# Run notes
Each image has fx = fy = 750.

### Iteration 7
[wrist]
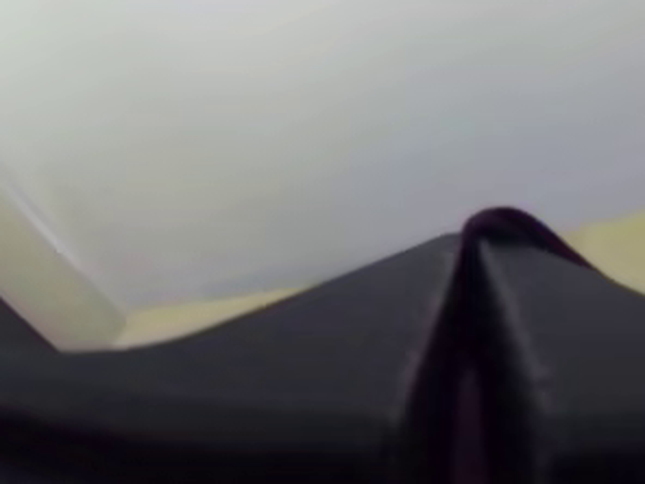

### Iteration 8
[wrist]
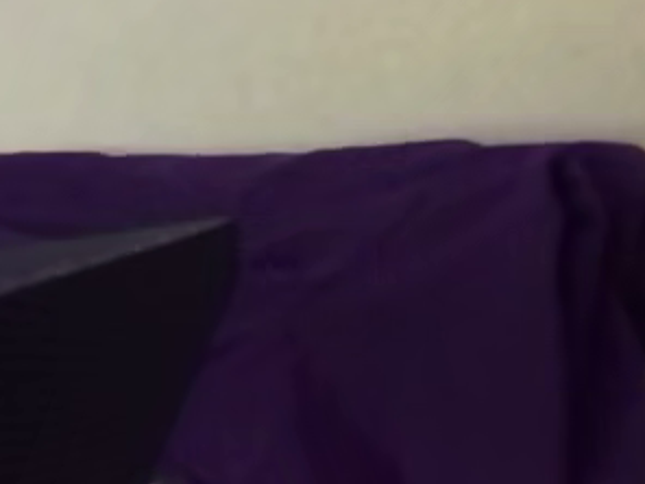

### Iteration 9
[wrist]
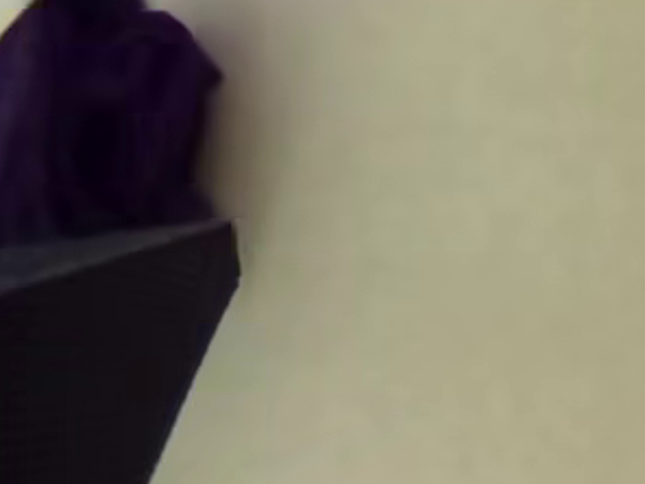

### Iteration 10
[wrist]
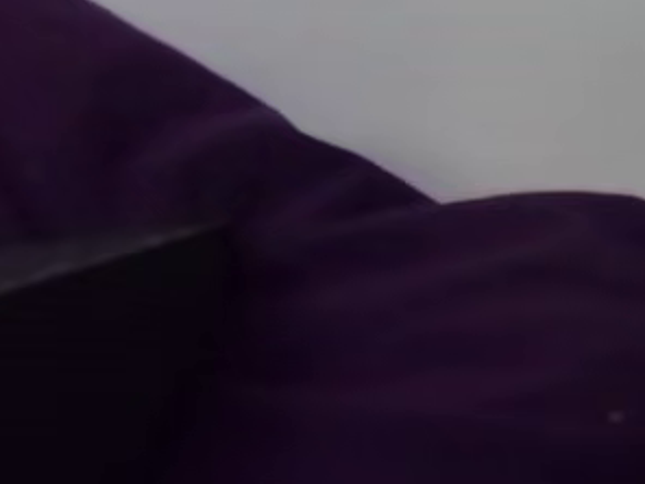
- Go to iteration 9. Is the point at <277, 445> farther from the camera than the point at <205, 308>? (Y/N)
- Y
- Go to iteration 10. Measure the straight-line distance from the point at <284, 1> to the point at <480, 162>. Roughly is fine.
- 0.18 m
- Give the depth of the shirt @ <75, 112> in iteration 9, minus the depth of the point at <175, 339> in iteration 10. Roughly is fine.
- 0.28 m
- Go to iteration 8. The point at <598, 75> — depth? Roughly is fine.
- 0.31 m
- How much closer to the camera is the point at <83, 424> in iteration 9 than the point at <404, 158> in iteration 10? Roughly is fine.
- 0.41 m
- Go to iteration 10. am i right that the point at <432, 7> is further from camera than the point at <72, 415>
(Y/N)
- Y
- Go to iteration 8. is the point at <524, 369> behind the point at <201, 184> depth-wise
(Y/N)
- N
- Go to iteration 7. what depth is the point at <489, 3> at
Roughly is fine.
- 0.53 m
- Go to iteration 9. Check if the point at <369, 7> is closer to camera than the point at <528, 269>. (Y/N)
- N
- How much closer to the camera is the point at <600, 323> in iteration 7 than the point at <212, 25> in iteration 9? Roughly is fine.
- 0.38 m
